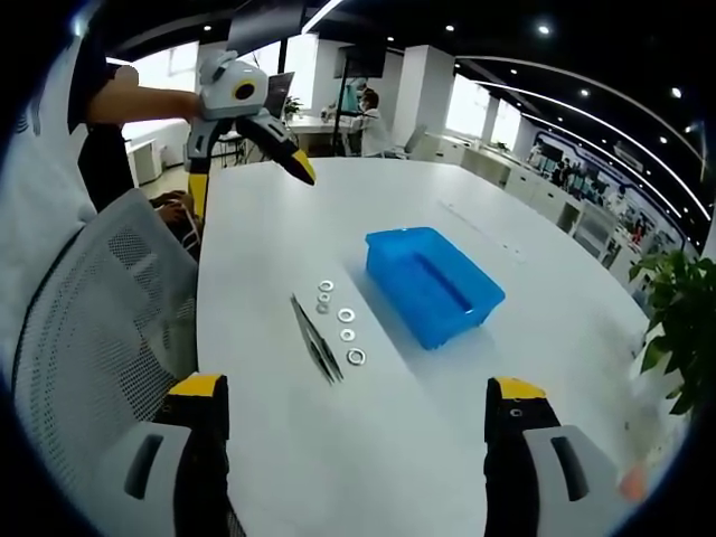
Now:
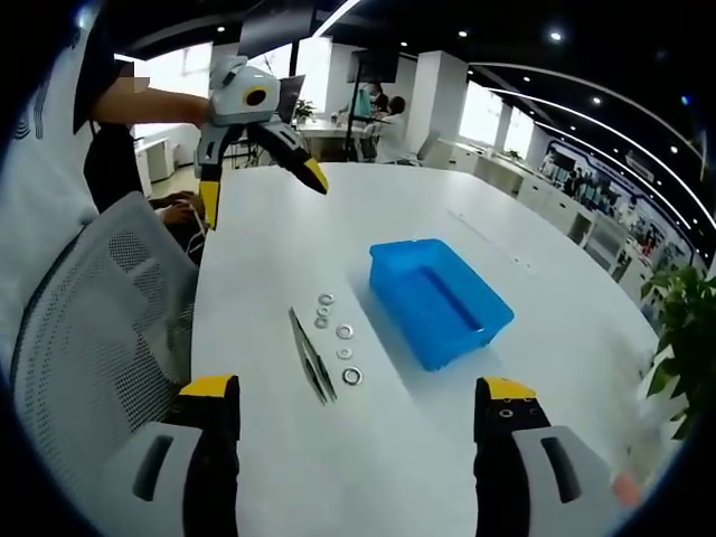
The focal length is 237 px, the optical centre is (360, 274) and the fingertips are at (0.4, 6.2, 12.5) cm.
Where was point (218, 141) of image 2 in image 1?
[207, 135]
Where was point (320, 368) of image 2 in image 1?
[325, 351]
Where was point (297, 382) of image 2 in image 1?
[302, 365]
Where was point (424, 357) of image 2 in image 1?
[422, 337]
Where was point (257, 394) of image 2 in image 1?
[265, 380]
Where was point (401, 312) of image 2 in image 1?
[398, 297]
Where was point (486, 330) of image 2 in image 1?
[479, 310]
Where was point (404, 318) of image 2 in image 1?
[401, 302]
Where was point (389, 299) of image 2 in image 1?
[386, 284]
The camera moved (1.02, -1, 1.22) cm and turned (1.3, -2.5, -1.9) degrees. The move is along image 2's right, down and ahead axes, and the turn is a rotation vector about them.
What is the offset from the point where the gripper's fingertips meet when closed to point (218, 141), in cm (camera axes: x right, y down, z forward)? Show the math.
Match in image 1: (207, 135)
Lens distortion: too large to triangulate
Depth by eye ≈ 19.4 cm
Right of the camera ≈ -15.4 cm
Down from the camera ≈ -14.5 cm
Offset = (right, down, depth) − fingertips = (-15.4, -14.5, 19.4) − (0.4, 6.2, 12.5) = (-15.8, -20.7, 6.9) cm
Between the fingers? no
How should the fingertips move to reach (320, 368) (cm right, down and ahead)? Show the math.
Match in image 1: (325, 351)
Lens distortion: small
Without the rotation = (325, 351) rotated by (-1.3, 2.5, 1.9) degrees = (333, 355)
Shift in x = 333 − 320 = 13 px
Pixels from centre = 333 − 360 = -27 px
Depth = (focal length × move right − pixels from centre × move ahead) ÷ shift = (237 × 1.02 − (-27) × 1.22) ÷ 13 = (241.74 − (-32.94)) ÷ 13 = 274.68 ÷ 13 = 21.1 cm
Right of the camera ≈ -3.8 cm
Down from the camera ≈ 9.1 cm
Offset = (right, down, depth) − fingertips = (-3.8, 9.1, 21.1) − (0.4, 6.2, 12.5) = (-4.2, 2.9, 8.6) cm
Between the fingers? no
